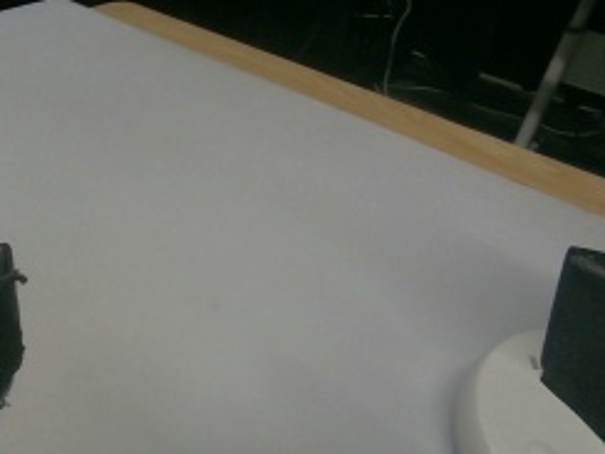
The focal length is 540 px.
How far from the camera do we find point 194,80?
0.486 metres

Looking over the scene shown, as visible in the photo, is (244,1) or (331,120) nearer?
(331,120)

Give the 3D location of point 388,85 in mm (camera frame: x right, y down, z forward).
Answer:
(276, -470, 1860)

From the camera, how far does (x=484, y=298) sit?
1.046 feet

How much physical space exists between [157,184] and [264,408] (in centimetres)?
17.9

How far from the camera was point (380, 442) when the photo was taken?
236 mm

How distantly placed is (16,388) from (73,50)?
1.270ft

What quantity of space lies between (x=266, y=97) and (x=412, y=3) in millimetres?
1499

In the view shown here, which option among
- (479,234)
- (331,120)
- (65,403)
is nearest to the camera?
(65,403)

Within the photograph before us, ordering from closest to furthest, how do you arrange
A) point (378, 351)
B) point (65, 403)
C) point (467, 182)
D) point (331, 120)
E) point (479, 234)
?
point (65, 403) < point (378, 351) < point (479, 234) < point (467, 182) < point (331, 120)

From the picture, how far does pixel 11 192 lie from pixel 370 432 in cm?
26.0

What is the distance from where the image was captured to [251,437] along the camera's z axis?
0.227 metres

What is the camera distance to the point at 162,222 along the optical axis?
326mm

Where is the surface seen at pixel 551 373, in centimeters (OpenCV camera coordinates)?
(3.9, 2.3, 9.1)

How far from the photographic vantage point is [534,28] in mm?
1640

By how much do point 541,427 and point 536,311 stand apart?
0.352 feet

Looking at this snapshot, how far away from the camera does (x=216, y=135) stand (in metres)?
0.416

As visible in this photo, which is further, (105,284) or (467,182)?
(467,182)

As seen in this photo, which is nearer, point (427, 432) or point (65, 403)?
point (65, 403)

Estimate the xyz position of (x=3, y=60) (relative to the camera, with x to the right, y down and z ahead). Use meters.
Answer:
(-0.279, -0.156, 0.471)

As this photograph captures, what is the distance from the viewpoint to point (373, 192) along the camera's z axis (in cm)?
38.5

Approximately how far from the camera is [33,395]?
22.2cm

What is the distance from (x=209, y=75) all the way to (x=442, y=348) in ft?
1.098
